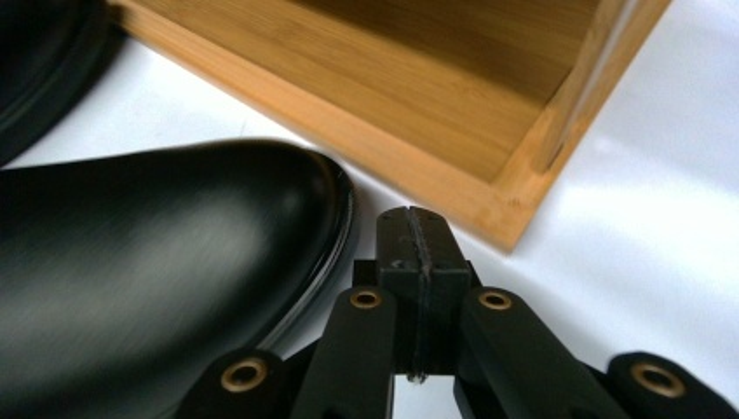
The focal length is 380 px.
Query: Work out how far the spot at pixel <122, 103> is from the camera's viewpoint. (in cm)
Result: 22.4 cm
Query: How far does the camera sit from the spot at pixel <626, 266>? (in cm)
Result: 14.3 cm
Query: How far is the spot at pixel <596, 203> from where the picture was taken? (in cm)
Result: 15.6 cm
